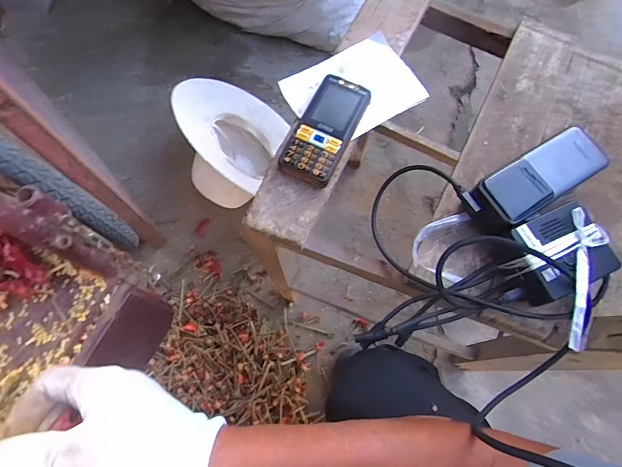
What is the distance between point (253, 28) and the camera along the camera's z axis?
1.01 metres

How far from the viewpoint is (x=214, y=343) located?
2.466 feet

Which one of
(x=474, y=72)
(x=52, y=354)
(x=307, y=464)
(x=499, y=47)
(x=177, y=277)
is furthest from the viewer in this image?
(x=474, y=72)

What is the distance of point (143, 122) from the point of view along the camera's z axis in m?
0.98

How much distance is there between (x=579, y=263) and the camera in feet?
1.13

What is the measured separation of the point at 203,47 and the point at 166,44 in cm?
10.3

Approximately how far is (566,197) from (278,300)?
1.794 feet

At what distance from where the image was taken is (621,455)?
0.72 m

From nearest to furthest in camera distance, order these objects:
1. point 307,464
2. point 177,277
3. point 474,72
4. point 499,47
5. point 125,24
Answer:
1. point 307,464
2. point 499,47
3. point 177,277
4. point 474,72
5. point 125,24

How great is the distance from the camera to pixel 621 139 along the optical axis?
16.72 inches

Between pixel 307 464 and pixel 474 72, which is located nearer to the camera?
pixel 307 464

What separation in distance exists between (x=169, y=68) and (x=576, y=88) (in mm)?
904

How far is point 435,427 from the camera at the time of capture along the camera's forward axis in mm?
301

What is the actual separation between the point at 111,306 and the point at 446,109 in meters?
0.82

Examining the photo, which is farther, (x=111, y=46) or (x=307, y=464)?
(x=111, y=46)

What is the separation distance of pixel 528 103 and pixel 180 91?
0.58 meters

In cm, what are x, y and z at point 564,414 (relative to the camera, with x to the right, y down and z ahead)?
(47.7, 34.1, 74.5)

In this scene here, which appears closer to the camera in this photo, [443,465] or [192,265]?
[443,465]

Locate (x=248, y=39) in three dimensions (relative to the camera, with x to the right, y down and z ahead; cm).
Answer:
(-15.9, -49.3, 103.3)

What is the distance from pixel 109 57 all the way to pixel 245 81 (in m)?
0.36

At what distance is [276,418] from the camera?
0.70 metres

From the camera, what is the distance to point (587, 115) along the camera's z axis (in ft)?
1.46

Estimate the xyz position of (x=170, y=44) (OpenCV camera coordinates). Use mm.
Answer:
(-364, -487, 1048)
